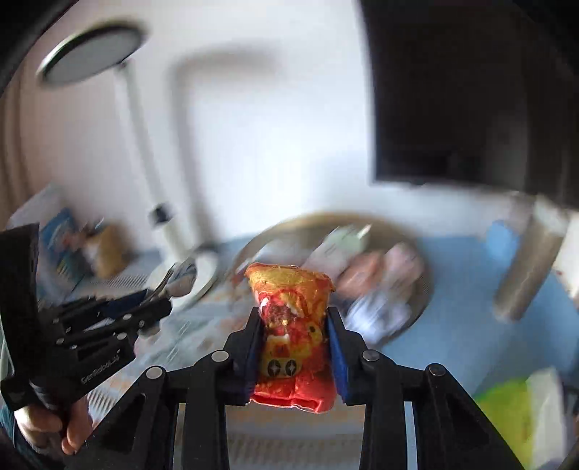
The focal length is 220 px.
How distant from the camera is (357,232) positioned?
29.1 cm

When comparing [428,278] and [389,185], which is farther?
[389,185]

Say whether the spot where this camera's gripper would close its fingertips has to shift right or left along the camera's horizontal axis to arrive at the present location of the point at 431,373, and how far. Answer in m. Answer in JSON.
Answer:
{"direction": "right", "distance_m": 0.049}

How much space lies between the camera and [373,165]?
0.257 meters

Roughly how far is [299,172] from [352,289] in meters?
0.230

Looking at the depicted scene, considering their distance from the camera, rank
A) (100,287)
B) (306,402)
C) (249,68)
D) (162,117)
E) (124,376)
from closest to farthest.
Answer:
(306,402) → (124,376) → (249,68) → (162,117) → (100,287)

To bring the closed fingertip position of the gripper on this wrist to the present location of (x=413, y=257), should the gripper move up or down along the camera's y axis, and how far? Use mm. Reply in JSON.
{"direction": "up", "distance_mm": 34}

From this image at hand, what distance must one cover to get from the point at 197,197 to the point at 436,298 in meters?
0.458

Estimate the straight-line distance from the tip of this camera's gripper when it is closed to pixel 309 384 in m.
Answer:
0.047

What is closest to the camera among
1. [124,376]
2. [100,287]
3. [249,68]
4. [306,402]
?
[306,402]

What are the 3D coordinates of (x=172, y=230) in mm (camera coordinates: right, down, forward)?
(-217, -45, 363)

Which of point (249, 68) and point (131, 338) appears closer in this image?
point (131, 338)

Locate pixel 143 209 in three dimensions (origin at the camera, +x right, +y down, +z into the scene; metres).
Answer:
(-0.334, -0.103, 0.417)

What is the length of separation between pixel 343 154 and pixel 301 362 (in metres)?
0.344

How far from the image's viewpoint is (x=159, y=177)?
37.3 centimetres

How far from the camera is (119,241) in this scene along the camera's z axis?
0.468 m

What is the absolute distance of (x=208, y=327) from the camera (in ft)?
0.974

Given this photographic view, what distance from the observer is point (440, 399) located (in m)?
0.048

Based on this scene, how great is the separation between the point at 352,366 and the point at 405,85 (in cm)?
30.0

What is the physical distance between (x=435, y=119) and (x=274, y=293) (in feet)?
0.972

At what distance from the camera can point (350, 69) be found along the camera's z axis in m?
0.253

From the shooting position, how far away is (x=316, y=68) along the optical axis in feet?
0.844

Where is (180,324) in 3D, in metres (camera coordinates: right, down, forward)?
(-0.172, 0.107, 0.302)

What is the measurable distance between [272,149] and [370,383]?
1.195 ft

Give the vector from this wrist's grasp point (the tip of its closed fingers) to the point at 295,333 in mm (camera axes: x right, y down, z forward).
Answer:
(1, -2, -33)

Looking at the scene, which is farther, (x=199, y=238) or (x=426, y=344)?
(x=199, y=238)

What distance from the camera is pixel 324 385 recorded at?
89mm
